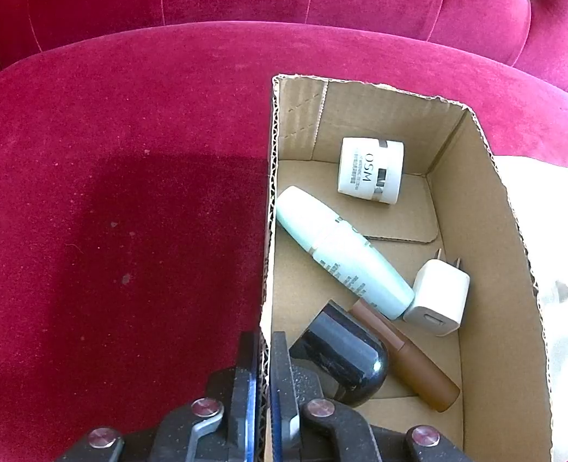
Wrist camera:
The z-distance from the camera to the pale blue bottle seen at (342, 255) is 18.4 cm.
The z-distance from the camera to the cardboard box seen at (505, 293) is 14.6 cm.
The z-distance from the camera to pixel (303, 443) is 6.5 cm.
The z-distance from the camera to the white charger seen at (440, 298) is 17.0 cm.
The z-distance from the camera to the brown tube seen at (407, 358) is 16.4 cm.
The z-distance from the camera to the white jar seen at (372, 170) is 21.0 cm.
